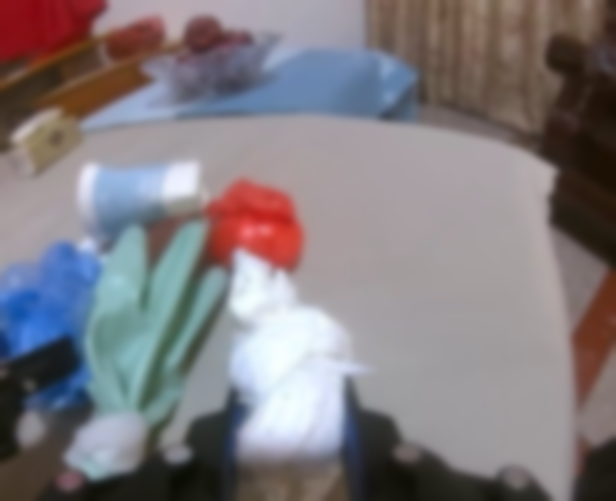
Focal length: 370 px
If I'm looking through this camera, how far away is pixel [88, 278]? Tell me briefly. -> Its depth is about 6.0 inches.
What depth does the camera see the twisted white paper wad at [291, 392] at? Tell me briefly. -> I'd say 3.6 inches.
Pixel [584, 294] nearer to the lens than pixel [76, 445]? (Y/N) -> N
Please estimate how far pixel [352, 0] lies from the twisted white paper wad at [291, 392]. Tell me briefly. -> My estimate is 100.6 inches.
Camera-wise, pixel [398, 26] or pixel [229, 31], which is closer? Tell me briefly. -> Pixel [229, 31] is closer.
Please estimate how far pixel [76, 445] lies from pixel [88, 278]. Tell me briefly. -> Around 3.1 inches, point to point.
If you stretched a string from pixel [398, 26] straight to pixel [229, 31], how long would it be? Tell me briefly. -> Around 73.7 inches.
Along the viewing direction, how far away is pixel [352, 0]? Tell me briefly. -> Estimated at 77.9 inches.
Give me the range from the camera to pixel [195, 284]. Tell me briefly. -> The camera is 7.1 inches from pixel [195, 284].
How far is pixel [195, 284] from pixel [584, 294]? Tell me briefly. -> roughly 40.7 inches
